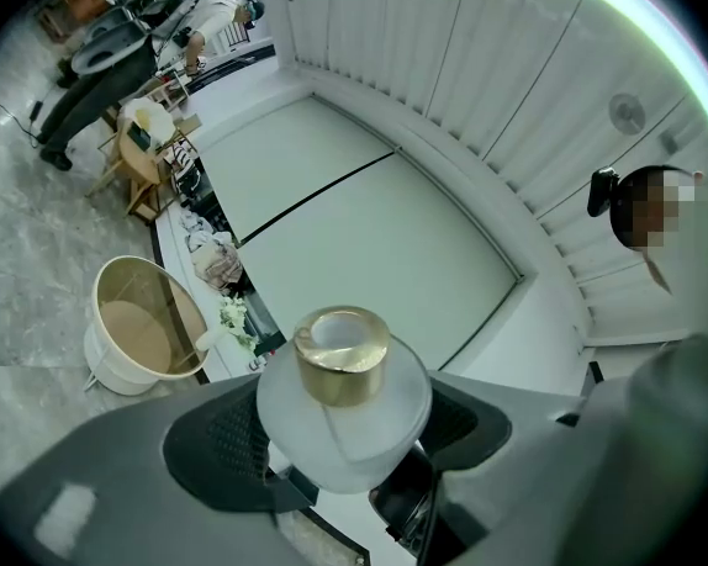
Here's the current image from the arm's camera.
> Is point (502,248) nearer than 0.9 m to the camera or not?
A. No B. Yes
A
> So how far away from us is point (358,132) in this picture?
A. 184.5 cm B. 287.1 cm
A
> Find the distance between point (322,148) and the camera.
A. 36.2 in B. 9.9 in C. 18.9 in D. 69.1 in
D
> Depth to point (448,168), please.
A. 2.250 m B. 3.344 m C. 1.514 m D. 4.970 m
C
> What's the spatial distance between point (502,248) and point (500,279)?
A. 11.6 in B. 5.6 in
A
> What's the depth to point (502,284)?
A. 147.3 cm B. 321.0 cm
A
